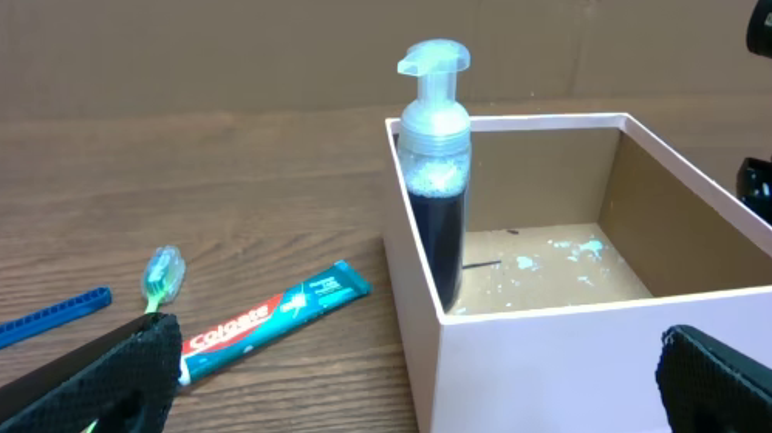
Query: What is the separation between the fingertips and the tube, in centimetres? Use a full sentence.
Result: Distance from the claw tips to the tube is estimated at 22.7 cm.
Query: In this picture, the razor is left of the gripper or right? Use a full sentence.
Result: The lateral correction needed for the razor is to the left.
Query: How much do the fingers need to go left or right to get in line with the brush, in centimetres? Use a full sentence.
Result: Lining my fingers up with the brush takes a sideways move of 16.6 cm left.
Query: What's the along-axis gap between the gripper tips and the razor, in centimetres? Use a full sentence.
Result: Counting only the direction the gripper points, the razor is ahead of the jaw tips by 15.1 cm.
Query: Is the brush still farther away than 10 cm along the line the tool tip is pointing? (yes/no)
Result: yes
